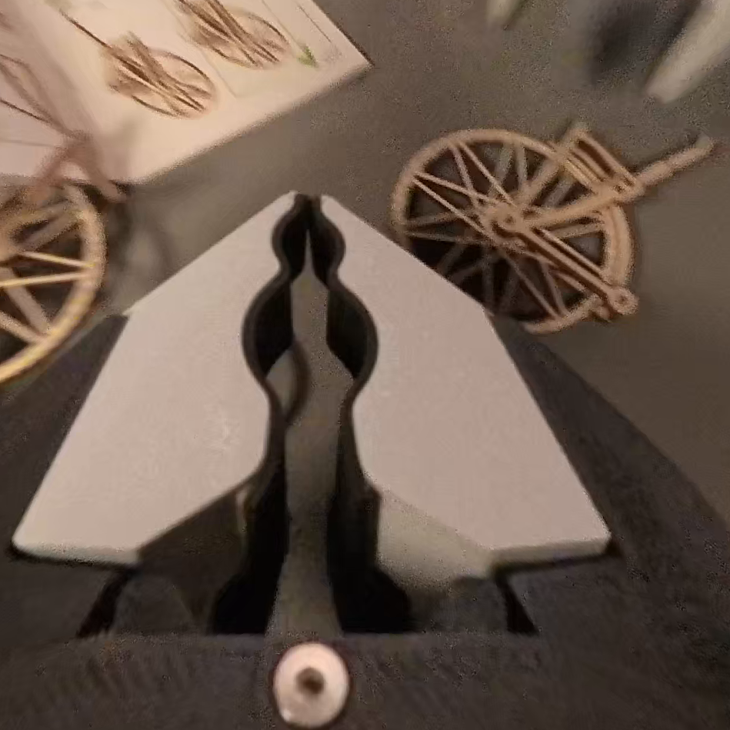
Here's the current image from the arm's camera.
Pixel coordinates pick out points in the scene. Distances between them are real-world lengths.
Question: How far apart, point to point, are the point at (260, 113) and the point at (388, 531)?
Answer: approximately 150 mm

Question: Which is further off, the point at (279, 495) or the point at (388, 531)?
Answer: the point at (279, 495)

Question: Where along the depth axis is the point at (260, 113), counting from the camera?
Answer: approximately 183 mm

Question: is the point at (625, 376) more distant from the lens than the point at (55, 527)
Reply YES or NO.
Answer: YES

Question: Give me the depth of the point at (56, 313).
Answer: approximately 157 mm

